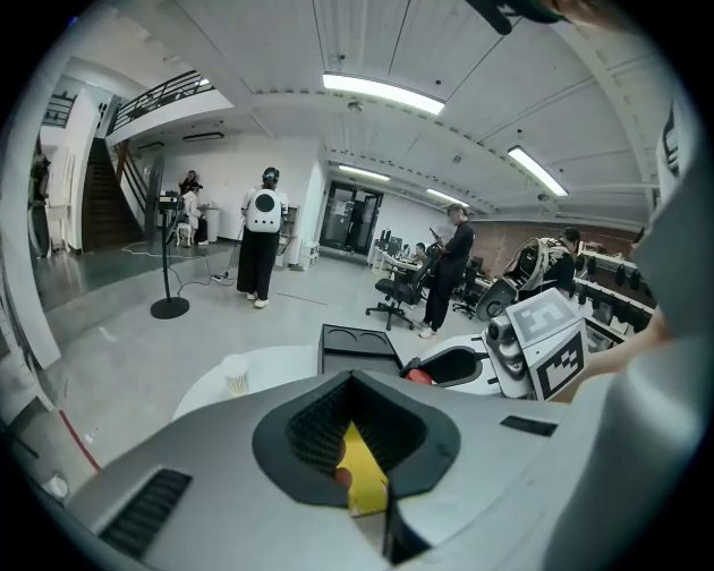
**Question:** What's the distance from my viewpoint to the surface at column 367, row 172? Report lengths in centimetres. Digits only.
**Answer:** 346.3

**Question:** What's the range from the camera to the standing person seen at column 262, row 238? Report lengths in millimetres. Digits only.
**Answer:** 1722

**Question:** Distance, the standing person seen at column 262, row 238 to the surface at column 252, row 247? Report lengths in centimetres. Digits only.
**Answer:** 16.4

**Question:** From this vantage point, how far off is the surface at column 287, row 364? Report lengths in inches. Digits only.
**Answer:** 16.1

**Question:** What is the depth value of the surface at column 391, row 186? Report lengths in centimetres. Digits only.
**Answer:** 433.0

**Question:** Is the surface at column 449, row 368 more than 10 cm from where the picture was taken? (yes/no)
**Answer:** yes

